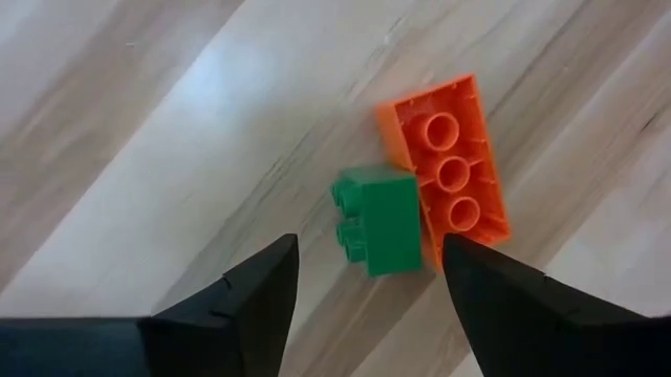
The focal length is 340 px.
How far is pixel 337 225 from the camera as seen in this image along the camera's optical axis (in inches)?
5.48

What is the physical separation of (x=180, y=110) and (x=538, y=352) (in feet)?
0.405

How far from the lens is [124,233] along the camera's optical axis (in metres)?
0.123

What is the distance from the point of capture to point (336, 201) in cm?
13.3

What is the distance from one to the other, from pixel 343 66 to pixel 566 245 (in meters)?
0.139

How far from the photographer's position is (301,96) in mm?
126

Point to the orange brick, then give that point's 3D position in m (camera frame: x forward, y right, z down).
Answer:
(446, 171), at (0.127, 0.040, -0.008)

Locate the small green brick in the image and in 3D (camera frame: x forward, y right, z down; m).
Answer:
(380, 221), at (0.111, 0.014, 0.009)

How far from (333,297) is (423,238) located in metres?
0.047

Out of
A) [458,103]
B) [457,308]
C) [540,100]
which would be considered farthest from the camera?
[540,100]

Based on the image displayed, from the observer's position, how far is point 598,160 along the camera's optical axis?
160mm

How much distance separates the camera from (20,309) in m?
0.121

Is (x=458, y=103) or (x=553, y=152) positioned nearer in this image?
(x=458, y=103)

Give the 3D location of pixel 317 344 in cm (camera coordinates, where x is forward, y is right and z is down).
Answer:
(14.8, -0.9, 6.6)

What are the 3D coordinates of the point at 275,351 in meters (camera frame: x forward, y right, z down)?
(0.082, -0.015, 0.039)

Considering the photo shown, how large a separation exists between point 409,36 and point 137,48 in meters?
0.097

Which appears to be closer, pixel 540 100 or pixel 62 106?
pixel 62 106

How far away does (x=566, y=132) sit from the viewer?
0.154 meters

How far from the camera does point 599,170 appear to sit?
0.162 m
